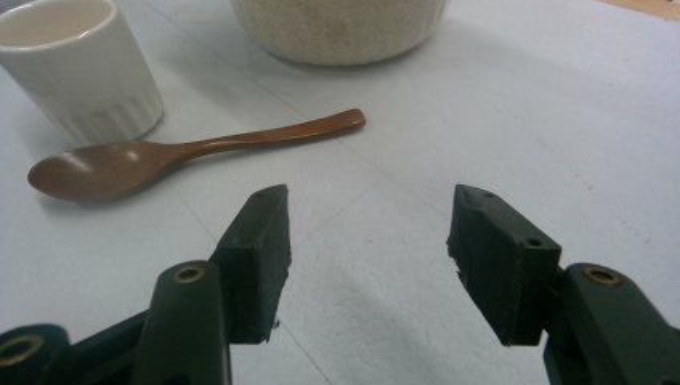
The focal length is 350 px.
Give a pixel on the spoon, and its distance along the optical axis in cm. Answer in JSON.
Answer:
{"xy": [183, 153], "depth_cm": 19.8}

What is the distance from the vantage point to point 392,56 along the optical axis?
10.67 inches

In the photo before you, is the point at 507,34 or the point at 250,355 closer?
the point at 250,355

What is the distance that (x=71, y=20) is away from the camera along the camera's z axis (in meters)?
0.203

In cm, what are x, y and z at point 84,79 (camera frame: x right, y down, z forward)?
(-13.0, -5.7, 17.6)

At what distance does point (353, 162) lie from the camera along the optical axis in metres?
0.202

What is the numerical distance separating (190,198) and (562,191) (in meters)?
0.200

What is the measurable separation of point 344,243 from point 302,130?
3.12 inches

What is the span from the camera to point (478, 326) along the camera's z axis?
14.3cm

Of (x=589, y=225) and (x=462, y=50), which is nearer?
(x=589, y=225)

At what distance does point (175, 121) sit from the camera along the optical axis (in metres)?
0.232

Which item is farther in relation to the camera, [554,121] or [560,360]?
[554,121]

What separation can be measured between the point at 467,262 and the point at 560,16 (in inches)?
12.59

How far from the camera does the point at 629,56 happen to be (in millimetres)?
262

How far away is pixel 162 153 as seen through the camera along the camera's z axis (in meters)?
0.197

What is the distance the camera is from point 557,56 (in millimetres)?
265

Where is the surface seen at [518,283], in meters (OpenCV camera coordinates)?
(0.036, 0.019, 0.071)

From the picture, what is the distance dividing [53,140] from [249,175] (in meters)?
0.139
